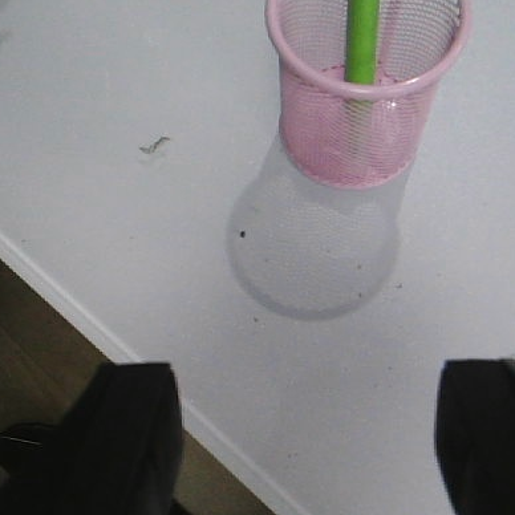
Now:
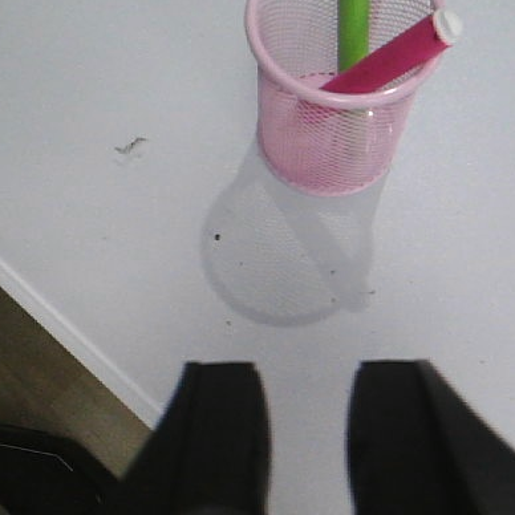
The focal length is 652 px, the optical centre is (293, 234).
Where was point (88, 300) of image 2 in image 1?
[116, 299]
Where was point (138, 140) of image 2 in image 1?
[162, 139]
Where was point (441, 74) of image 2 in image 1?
[465, 63]
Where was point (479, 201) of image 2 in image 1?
[507, 190]
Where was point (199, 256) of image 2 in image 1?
[225, 253]
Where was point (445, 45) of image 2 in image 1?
[468, 34]
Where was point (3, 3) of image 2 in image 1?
[26, 7]
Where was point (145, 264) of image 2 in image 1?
[171, 262]
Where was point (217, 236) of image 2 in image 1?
[242, 233]
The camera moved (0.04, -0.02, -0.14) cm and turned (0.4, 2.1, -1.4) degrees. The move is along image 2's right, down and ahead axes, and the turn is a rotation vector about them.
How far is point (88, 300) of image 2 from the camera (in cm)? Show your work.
Same point in image 1: (116, 299)
Lens distortion: small
With the camera's turn undone = (116, 299) rotated by (-0.4, -2.1, 1.4) degrees = (88, 300)
Parallax in x = 88 - 88 = 0 px, too small to triangulate
Estimated depth: about 33.8 cm
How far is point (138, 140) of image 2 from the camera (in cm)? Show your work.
Same point in image 1: (162, 139)
Lens distortion: small
With the camera's turn undone = (162, 139) rotated by (-0.4, -2.1, 1.4) degrees = (139, 139)
Parallax in x = 139 - 138 = 1 px, too small to triangulate
Estimated depth: about 37.6 cm
